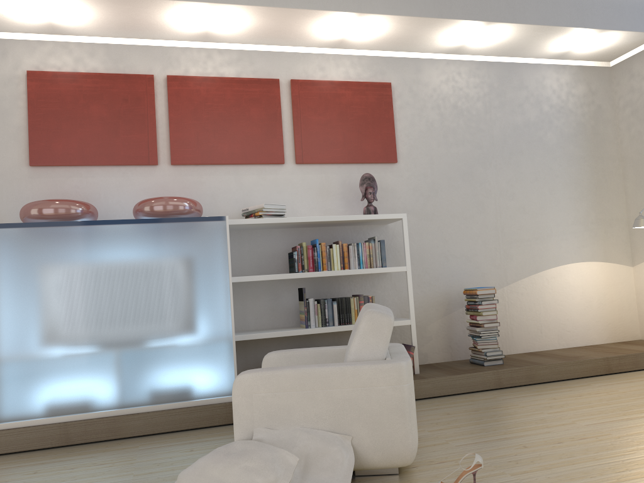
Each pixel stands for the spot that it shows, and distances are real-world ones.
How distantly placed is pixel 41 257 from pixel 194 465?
203cm

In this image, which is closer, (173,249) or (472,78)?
(173,249)

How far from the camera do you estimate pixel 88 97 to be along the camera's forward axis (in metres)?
4.69

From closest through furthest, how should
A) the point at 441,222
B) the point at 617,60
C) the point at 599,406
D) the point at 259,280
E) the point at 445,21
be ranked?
the point at 599,406, the point at 259,280, the point at 445,21, the point at 441,222, the point at 617,60

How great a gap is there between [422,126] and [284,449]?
148 inches

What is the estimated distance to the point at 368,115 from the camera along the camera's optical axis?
535 centimetres

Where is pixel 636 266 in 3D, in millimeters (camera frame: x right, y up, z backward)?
(3384, -267, -5997)

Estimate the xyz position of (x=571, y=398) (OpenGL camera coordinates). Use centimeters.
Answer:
(189, -119, -422)

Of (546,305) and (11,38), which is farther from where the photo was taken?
(546,305)

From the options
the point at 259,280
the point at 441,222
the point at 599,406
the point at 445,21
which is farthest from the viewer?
the point at 441,222

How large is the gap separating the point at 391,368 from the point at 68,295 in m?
2.44

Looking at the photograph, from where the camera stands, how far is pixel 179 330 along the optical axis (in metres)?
4.10

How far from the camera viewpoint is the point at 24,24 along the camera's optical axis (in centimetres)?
450

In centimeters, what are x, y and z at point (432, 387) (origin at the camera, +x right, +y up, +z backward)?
(90, -119, -455)

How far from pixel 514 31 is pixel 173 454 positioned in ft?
15.2

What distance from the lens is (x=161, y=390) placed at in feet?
13.2

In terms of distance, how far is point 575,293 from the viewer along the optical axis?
583 centimetres

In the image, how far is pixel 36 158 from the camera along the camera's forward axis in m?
4.55

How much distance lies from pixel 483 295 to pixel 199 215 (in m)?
2.62

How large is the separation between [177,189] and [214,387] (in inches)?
69.3

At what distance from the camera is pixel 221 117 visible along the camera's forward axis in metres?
4.98

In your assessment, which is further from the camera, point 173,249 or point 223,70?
point 223,70

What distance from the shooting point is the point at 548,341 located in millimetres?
5690
